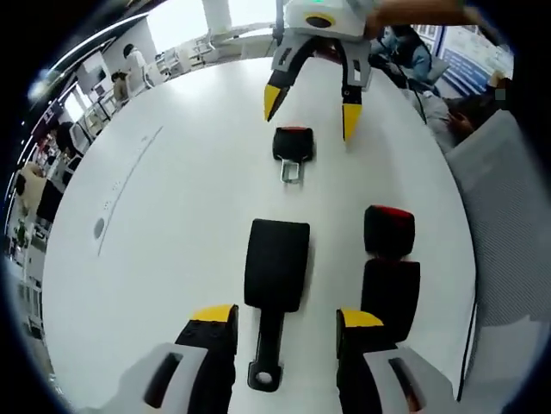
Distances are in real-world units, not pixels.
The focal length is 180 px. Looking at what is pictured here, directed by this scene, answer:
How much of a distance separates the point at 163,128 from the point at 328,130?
0.33 meters

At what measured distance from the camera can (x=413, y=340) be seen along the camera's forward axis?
0.398ft

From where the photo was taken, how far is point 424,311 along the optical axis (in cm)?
13.3

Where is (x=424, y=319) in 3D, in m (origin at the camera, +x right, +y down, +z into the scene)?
(0.150, 0.105, 0.129)

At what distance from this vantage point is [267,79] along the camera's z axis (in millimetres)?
334

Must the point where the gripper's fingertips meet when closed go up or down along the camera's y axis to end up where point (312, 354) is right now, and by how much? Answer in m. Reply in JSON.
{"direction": "down", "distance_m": 0.060}

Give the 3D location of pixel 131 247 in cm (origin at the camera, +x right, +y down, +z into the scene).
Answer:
(-20.2, 3.5, 17.5)

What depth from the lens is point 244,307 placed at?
148 millimetres

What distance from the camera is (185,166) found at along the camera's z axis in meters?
0.22

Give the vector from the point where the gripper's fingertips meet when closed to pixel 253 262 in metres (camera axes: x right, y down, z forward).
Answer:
(-0.027, -0.027, 0.021)

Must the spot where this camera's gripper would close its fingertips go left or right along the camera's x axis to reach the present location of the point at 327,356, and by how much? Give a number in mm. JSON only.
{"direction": "right", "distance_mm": 35}

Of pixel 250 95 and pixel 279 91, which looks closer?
pixel 279 91

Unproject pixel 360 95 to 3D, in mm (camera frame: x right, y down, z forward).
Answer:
(87, -143, 158)

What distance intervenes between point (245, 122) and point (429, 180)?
29.6 centimetres

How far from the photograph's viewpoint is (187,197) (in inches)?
7.91

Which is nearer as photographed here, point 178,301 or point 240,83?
point 178,301

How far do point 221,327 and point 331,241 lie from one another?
0.417 feet

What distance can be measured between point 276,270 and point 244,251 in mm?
49

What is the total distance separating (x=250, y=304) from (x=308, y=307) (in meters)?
0.05

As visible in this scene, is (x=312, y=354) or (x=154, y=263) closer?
(x=312, y=354)

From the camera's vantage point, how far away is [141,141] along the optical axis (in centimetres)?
27.3

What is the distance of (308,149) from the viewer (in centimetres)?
20.3

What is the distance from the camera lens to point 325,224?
17.8cm

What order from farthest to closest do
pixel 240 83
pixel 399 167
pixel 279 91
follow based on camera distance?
pixel 240 83
pixel 399 167
pixel 279 91

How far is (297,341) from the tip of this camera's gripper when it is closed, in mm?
51

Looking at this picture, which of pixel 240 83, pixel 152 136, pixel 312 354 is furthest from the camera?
pixel 240 83

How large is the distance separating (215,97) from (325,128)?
25.9 centimetres
